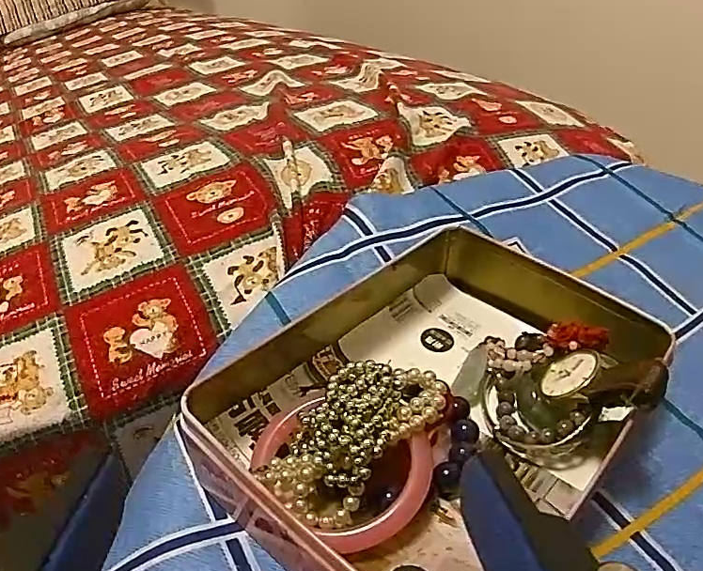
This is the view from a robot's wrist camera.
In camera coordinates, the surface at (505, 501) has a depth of 93 mm.
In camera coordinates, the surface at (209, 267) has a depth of 403 mm.
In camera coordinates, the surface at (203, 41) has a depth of 1040 mm.
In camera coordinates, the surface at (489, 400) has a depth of 283 mm.
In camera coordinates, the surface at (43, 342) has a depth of 344 mm.
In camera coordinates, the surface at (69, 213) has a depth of 458 mm.
